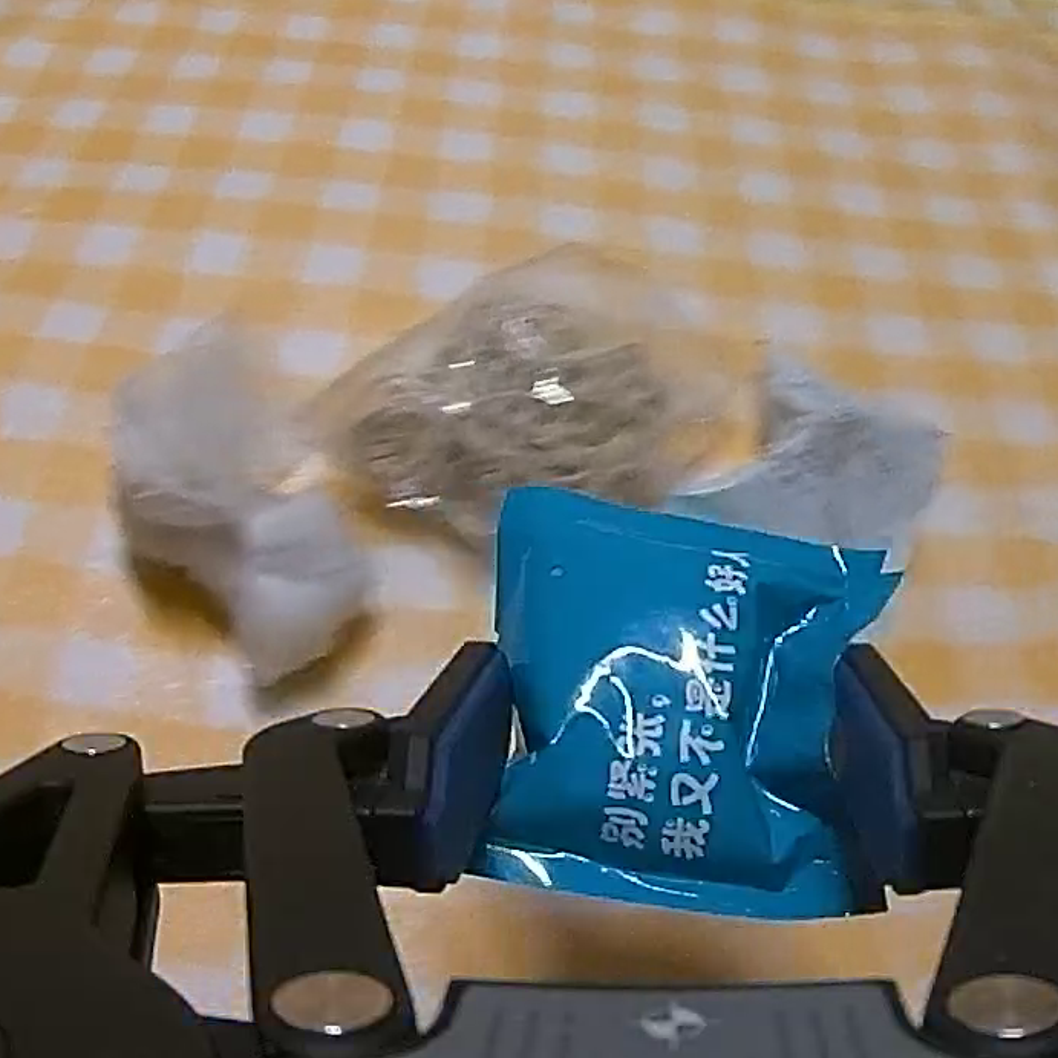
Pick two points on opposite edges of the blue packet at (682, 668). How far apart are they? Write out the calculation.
Physical size ≈ 5.2 cm
Edge pixels: (652, 904), (701, 521)
Apparent size = √((701 − 652)² + (904 − 521)²) = 386 px
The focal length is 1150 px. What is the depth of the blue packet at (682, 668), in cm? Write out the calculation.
Depth = focal length × physical size / apparent size = 1150 × 5.2 / 386 = 15.5 cm
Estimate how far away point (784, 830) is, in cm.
13.8
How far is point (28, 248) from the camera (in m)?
0.336
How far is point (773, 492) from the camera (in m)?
0.306
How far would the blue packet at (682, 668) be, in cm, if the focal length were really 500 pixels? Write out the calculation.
Depth = focal length × physical size / apparent size = 500 × 5.2 / 386 = 6.7 cm
